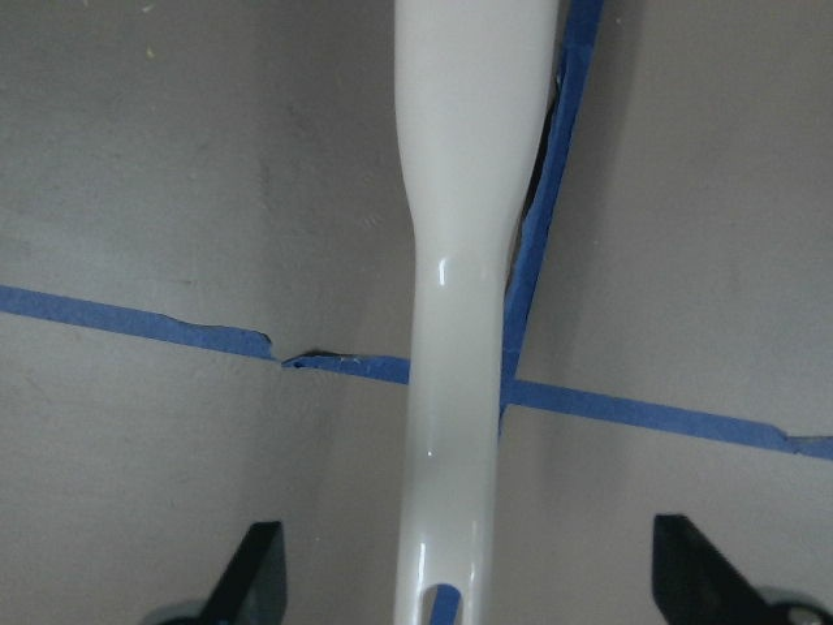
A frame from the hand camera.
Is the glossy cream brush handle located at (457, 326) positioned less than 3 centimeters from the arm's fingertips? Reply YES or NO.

NO

